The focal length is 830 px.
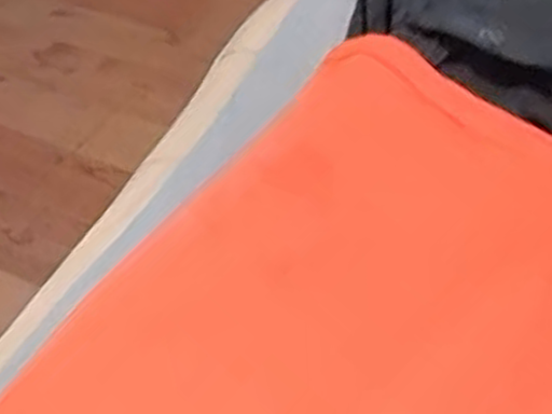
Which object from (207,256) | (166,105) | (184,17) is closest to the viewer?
(207,256)

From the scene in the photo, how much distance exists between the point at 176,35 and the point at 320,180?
3.879 ft

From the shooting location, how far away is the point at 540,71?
1.850ft

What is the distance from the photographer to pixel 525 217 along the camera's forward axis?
0.540m

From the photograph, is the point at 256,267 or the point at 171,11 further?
the point at 171,11

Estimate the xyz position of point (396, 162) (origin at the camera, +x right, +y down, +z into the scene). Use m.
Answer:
(0.080, -0.031, 0.561)

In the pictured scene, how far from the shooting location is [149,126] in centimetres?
144.8

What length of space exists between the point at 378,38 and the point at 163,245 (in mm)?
208

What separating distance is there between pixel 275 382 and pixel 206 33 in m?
1.225

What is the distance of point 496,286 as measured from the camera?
539mm

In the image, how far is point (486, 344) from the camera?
534 millimetres

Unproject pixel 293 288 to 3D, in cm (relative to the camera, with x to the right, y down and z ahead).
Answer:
(1.1, 5.4, 56.7)

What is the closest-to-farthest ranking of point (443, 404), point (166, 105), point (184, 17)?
point (443, 404), point (166, 105), point (184, 17)

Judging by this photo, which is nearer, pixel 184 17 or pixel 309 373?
pixel 309 373

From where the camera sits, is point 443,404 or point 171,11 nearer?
point 443,404

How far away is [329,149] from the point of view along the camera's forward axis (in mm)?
572

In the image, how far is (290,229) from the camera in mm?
572

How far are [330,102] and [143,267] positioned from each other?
0.570 feet

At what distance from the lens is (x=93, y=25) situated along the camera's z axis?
1.642 metres

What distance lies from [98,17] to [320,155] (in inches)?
47.84

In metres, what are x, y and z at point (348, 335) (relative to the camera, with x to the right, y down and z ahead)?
(0.046, 0.083, 0.555)

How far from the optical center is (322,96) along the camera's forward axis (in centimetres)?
58.0

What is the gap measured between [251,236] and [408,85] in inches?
5.83
